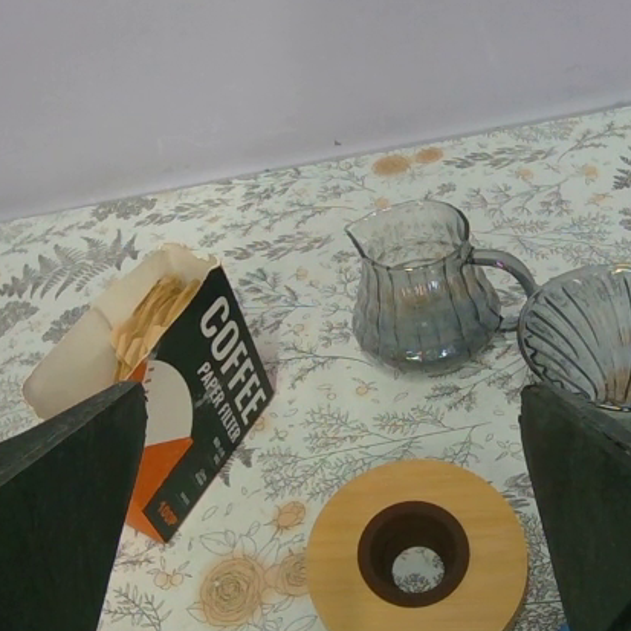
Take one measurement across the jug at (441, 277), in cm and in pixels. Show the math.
Physical size ≈ 11.7 cm
Edges: (436, 202), (449, 370)
Size in the image = √((449 - 436)² + (370 - 202)²) = 169 px
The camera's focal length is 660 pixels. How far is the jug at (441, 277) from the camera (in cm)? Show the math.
Depth = focal length × physical size / size in the image = 660 × 11.7 / 169 = 45.7 cm
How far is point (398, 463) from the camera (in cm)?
40.0
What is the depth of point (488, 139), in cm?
68.4
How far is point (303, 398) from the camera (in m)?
0.487
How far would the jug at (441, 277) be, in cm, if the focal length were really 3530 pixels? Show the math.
Depth = focal length × physical size / size in the image = 3530 × 11.7 / 169 = 244.4 cm
